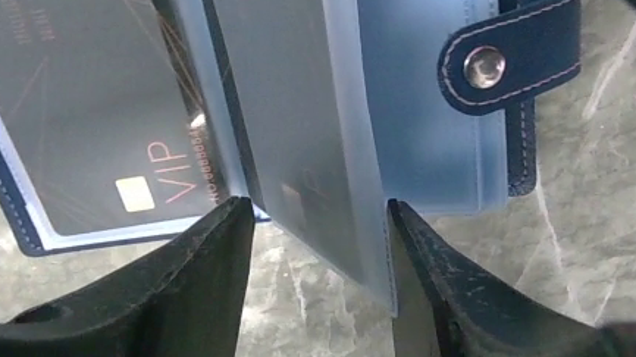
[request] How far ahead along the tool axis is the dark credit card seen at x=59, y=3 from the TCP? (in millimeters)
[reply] 33 mm ahead.
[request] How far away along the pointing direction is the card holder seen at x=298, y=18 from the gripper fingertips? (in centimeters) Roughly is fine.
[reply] About 1 cm, forward only.
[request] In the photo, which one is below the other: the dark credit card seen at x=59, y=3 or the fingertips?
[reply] The fingertips appear below the dark credit card seen at x=59, y=3 in the photo.
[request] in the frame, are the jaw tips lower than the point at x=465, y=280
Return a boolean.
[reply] False.
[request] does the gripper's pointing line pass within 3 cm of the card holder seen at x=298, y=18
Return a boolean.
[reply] false
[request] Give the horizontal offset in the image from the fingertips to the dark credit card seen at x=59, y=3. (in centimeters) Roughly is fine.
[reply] 7 cm to the left or so.
